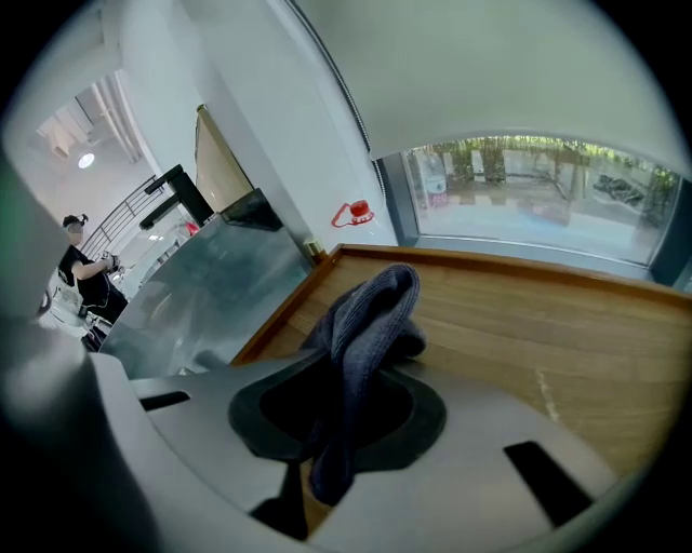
Give a pixel on the dark grey-blue cloth, and its distance along the optical axis in centimeters.

[368, 323], 9.4 cm

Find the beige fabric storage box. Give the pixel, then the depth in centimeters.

Not in this picture

I'm trying to tell which is farther from the camera, pixel [285, 205] or pixel [343, 200].

pixel [343, 200]

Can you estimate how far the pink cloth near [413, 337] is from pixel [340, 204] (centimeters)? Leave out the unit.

Pink cloth not visible

Quick one: depth of pixel [357, 351] (centimeters)? Leave out the unit.

8.2

